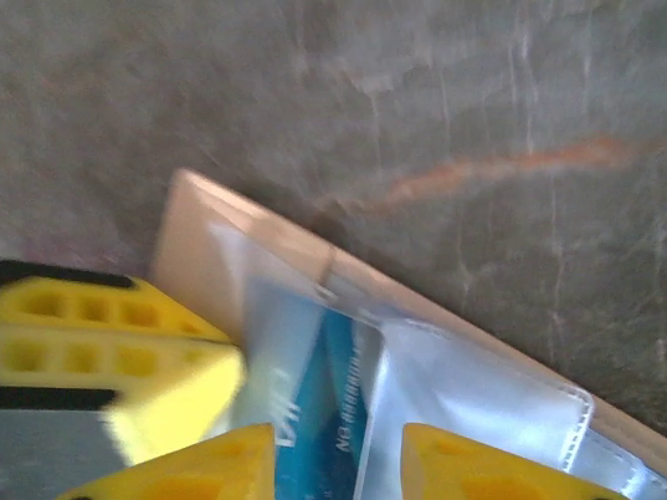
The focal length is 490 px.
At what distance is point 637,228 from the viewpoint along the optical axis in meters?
0.10

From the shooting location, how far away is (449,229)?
0.12 meters

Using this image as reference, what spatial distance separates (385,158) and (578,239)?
5.1 cm

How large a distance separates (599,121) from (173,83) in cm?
14.0

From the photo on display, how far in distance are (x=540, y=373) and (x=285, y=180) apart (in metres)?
0.09

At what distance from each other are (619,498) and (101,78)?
0.22 meters

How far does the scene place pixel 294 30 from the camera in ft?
0.48

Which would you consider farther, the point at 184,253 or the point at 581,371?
the point at 184,253

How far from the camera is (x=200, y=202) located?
0.16 metres

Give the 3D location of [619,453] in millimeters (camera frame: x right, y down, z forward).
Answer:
(56, 40, 92)

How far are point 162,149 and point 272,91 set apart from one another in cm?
5.3

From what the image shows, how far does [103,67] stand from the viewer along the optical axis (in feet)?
0.66

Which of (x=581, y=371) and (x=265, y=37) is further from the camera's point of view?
(x=265, y=37)

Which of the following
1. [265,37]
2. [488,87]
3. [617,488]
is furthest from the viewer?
[265,37]

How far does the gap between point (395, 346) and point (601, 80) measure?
7.2 cm

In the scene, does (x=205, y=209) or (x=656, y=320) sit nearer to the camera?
(x=656, y=320)

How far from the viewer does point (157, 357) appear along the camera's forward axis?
0.12 meters

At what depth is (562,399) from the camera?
0.317 feet

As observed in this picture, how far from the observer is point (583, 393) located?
96mm

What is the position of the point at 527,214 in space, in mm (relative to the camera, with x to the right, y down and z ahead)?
(43, -8, 108)

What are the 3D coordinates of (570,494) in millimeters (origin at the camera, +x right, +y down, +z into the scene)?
(32, 33, 63)

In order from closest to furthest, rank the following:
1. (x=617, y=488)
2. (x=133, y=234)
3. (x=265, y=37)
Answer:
(x=617, y=488), (x=265, y=37), (x=133, y=234)

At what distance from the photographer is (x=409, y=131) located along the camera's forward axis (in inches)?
4.90
